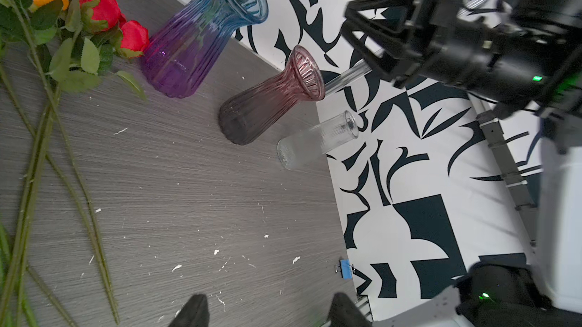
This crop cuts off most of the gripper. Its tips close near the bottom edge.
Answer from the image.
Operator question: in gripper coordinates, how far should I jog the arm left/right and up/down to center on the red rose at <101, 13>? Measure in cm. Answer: Left 23.6cm and up 12.8cm
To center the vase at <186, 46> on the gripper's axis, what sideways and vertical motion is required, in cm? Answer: Left 12.0cm and up 8.9cm
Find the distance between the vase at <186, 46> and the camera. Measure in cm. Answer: 36.1cm
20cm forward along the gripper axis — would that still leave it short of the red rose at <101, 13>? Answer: Yes
